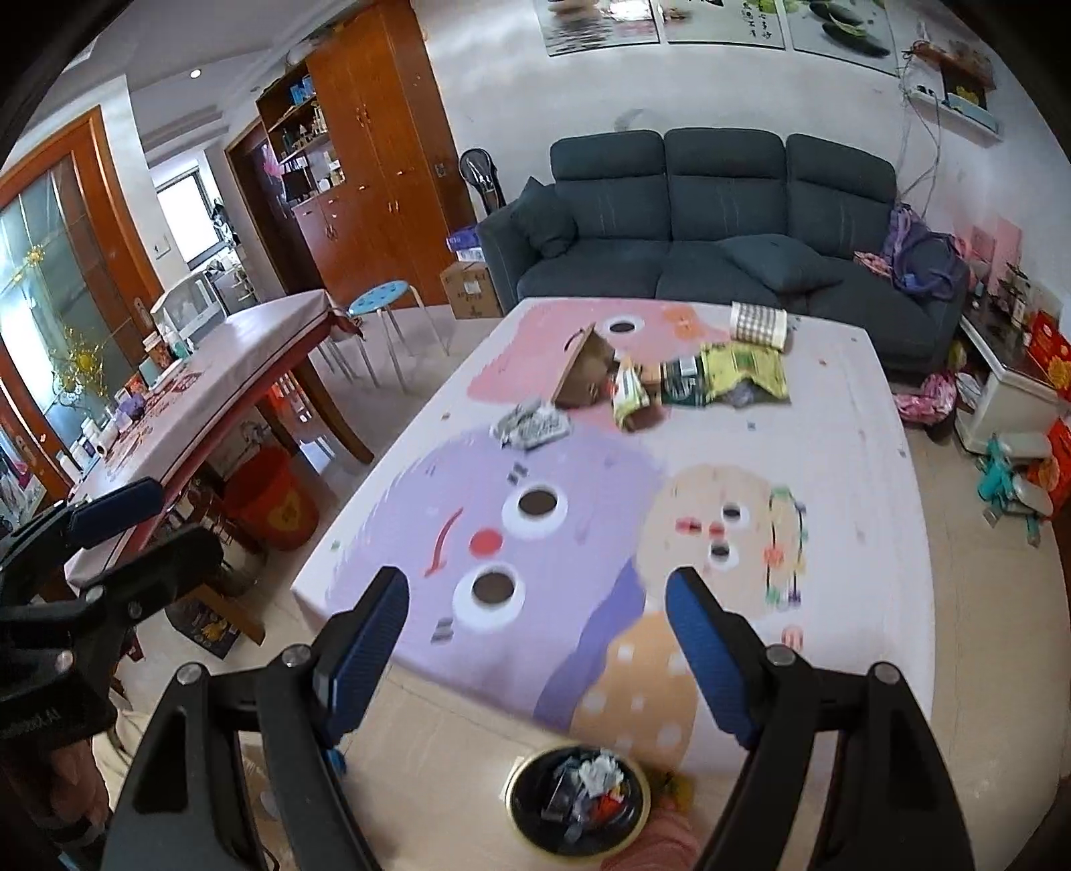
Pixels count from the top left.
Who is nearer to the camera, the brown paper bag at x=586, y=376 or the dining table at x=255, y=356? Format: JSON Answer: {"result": "brown paper bag"}
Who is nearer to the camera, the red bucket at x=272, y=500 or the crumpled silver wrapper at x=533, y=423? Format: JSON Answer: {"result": "crumpled silver wrapper"}
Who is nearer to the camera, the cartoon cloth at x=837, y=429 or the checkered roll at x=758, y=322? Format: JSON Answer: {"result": "cartoon cloth"}
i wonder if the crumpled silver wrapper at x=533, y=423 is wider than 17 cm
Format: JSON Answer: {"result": false}
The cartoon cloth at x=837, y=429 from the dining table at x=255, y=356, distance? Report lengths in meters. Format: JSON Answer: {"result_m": 1.263}
